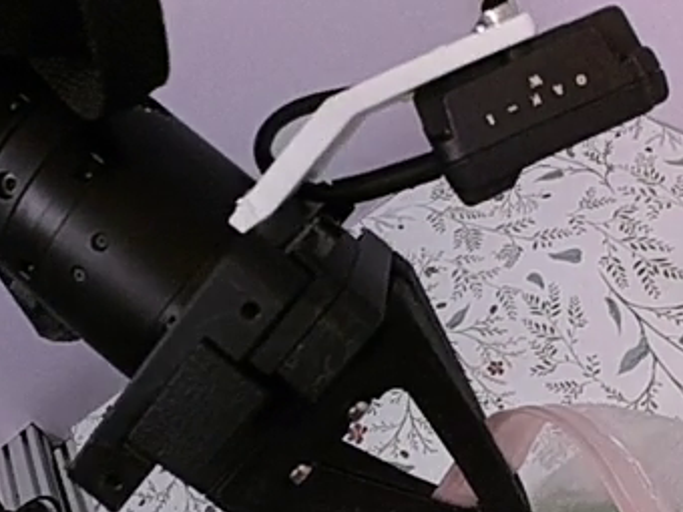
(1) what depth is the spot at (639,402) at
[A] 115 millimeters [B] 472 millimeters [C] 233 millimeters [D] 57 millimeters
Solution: B
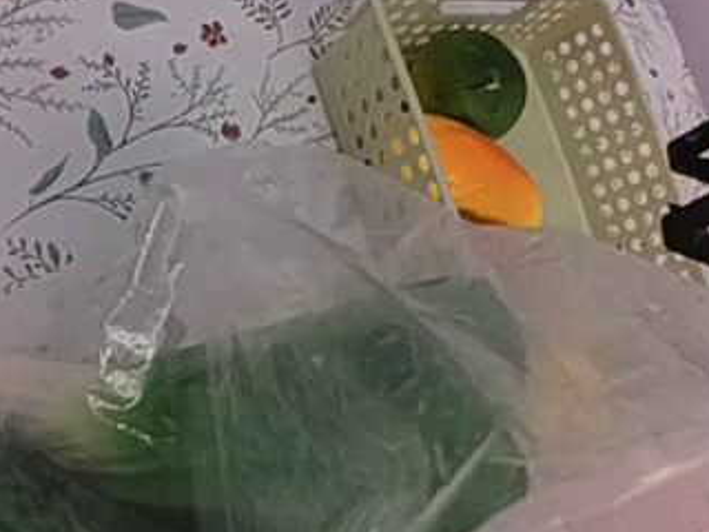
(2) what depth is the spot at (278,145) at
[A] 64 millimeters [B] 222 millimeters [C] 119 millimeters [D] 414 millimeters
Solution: D
